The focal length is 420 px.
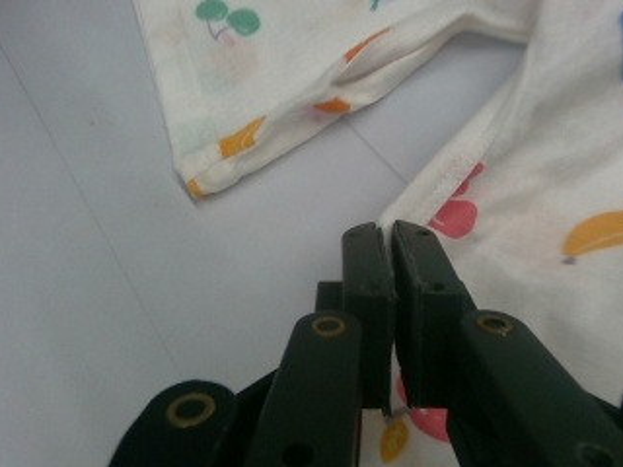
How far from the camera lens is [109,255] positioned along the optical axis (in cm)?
14.9

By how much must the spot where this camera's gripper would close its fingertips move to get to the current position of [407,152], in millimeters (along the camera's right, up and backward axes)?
(16, 35, -34)

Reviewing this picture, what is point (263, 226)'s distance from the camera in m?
0.144

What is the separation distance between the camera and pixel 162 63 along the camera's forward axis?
0.180m

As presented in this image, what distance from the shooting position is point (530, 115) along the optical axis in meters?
0.128

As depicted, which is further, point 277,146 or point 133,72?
point 133,72

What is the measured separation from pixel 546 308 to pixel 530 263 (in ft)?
0.046

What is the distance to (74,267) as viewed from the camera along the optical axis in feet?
0.490

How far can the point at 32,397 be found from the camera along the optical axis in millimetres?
134

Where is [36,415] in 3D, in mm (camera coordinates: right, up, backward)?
(-81, -54, -132)

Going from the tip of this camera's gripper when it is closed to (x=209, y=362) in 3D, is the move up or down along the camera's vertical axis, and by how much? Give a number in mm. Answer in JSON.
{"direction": "down", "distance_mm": 32}

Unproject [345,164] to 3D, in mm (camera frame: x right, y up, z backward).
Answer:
(12, 24, -148)

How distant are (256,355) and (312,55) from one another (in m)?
0.116

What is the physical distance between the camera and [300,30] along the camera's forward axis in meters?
0.176

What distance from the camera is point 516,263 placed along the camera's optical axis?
0.107 metres

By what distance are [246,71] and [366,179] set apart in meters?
0.070

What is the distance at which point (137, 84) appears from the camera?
0.178 m

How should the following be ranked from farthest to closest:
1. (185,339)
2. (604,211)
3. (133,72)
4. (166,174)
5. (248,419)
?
(133,72) > (166,174) > (185,339) > (604,211) > (248,419)

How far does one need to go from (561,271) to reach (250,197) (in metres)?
0.099

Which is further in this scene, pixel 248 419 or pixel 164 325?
pixel 164 325

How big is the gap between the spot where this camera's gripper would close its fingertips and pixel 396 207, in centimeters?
1.8

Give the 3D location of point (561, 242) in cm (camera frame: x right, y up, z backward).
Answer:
(6.8, -0.2, -10.9)

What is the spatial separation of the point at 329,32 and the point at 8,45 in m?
0.144

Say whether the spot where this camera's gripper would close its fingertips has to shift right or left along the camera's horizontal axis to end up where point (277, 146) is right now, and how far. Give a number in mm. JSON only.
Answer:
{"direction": "left", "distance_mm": 30}

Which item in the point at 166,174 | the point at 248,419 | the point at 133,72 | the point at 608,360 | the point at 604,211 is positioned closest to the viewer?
the point at 248,419
